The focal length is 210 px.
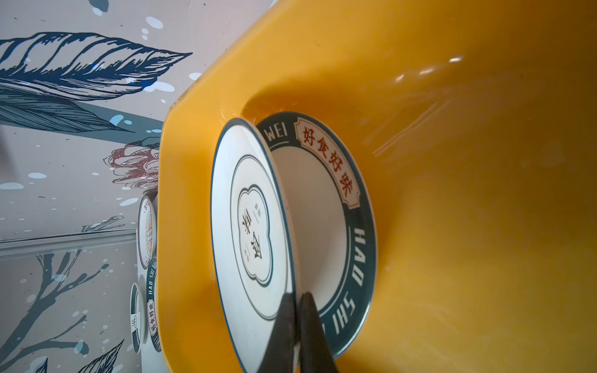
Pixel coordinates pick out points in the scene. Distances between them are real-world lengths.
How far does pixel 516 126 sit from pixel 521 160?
14mm

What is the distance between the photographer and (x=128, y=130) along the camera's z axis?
1.179ft

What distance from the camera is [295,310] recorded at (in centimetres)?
8.6

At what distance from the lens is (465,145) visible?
0.102 m

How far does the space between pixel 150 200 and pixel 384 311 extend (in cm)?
58.8

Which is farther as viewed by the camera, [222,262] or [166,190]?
[166,190]

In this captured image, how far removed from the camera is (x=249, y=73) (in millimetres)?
144

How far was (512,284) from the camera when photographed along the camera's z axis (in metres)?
0.090

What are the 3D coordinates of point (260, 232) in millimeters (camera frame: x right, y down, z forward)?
(-26, 33, 148)

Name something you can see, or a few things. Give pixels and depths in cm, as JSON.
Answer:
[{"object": "lettered-rim plate", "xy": [355, 226], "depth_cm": 12.7}]

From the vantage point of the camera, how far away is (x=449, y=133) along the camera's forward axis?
107mm

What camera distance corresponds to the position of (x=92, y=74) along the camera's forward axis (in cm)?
26.4

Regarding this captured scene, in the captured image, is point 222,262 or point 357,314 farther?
point 222,262

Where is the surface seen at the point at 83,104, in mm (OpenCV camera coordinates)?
(-305, -105, 297)

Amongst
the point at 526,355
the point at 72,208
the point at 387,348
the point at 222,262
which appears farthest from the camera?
the point at 72,208

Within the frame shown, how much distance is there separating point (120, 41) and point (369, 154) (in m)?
0.302

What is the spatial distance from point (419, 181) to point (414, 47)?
6.4 cm

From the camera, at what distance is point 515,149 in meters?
0.090
